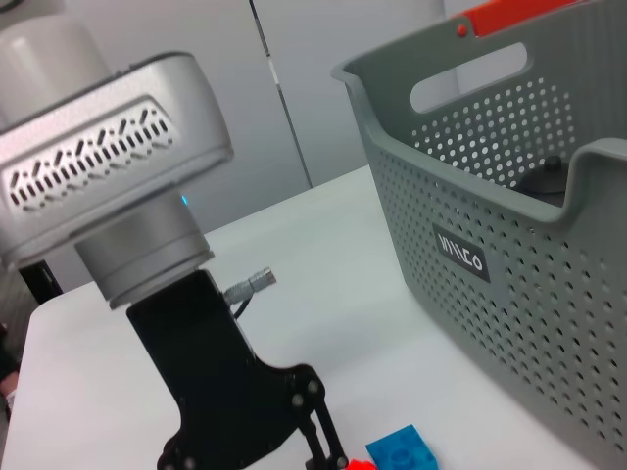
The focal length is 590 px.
**Question:** The blue block near (402, 453) — depth (mm)? Not visible? Then just say "missing".
**Answer:** 339 mm

